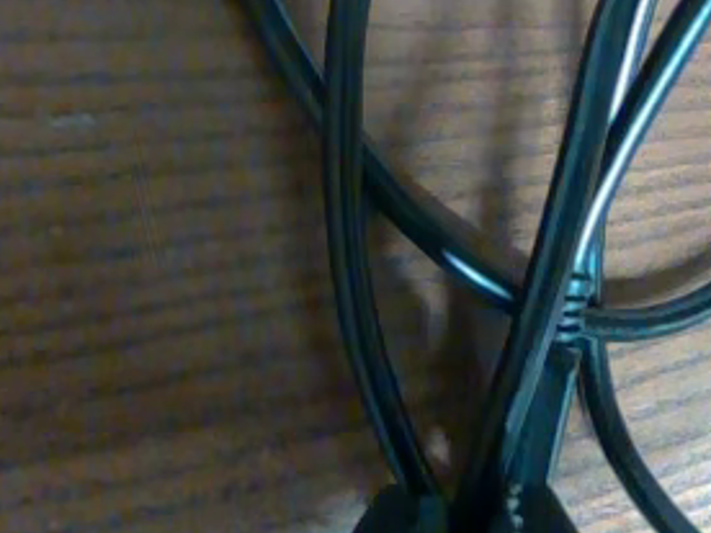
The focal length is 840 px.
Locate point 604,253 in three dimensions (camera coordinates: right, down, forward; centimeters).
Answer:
(3.7, -0.2, 12.0)

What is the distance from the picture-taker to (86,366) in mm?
96

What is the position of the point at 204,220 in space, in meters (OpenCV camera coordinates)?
(-0.017, -0.005, 0.100)

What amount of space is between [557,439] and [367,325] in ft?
0.105

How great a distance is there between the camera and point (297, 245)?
0.341ft

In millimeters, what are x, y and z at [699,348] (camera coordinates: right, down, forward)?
(55, 13, 127)

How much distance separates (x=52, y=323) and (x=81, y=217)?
12 mm

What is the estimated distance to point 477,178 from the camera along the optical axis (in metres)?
0.112

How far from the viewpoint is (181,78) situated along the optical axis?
0.098 m

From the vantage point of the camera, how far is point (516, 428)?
0.097 metres

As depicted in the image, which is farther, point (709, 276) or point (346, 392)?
point (709, 276)

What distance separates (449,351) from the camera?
0.112m

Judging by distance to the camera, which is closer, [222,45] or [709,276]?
[222,45]

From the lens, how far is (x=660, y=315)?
0.392ft

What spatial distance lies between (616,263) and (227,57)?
0.205 feet

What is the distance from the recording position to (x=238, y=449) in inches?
4.04

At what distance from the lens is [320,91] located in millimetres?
101

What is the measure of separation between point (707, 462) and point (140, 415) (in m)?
0.087

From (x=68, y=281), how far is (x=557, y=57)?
7.0 centimetres

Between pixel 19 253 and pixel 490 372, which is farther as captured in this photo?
pixel 490 372
